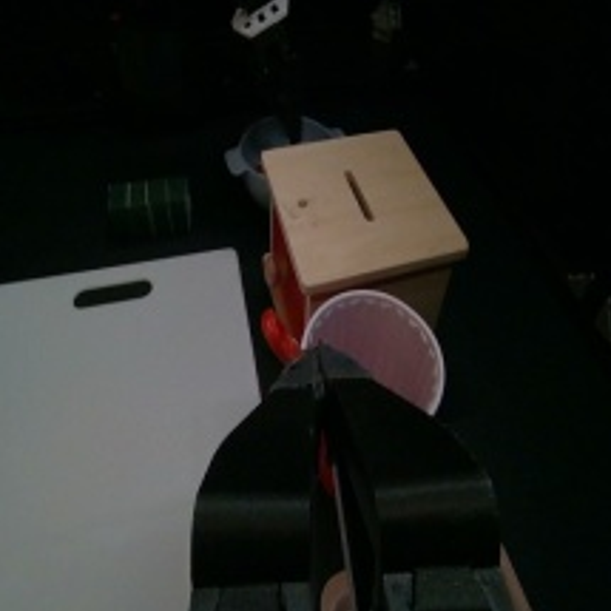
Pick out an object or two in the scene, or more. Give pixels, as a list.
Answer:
- red cup [379, 350]

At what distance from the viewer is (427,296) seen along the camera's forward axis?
385mm

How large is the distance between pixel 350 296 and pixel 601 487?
24.7 cm

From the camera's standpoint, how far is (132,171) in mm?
587

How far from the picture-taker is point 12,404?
0.378 m

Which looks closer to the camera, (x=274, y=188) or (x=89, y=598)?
(x=89, y=598)

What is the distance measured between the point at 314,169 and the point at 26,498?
31.1 centimetres

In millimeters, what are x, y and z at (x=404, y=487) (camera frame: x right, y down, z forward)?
(16, 23, 74)

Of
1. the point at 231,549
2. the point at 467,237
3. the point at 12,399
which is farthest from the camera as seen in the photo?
the point at 467,237

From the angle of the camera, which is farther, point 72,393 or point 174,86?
point 174,86

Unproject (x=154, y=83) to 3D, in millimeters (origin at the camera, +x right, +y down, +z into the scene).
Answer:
(-211, -233, 621)

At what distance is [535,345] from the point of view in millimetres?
457

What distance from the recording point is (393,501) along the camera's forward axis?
0.072 m

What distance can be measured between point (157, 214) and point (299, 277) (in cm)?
24.1

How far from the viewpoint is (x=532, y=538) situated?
1.121 ft

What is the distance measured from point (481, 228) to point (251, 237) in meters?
0.288

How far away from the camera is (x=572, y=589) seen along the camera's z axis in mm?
321

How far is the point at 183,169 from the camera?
59.9 cm
